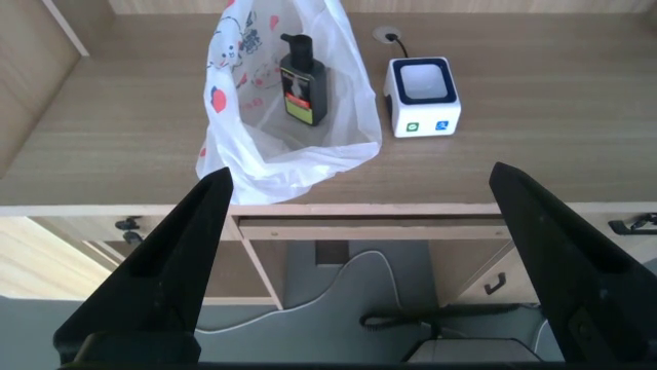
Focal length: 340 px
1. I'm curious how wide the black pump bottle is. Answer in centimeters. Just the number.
6.5
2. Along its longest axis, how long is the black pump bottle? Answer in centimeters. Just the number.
13.3
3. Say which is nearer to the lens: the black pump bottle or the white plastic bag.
white plastic bag
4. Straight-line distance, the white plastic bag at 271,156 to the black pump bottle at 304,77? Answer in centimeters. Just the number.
15.5
